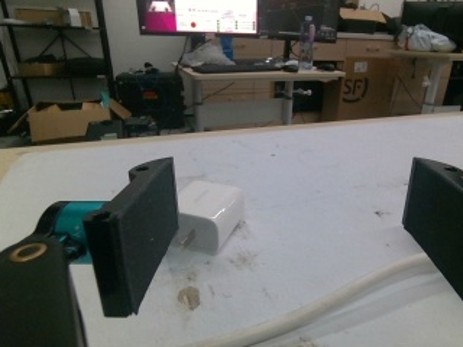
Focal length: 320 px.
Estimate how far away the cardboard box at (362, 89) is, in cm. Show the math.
Real size: about 56.7 cm
Endpoints: (324, 87), (391, 92)
Apparent size = sqrt((391 - 324)^2 + (92 - 87)^2) = 67 px
Depth = focal length * real size / apparent size = 320 * 56.7 / 67 = 270.8 cm
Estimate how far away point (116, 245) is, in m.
0.066
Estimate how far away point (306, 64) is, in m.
1.682
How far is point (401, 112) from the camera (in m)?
2.794
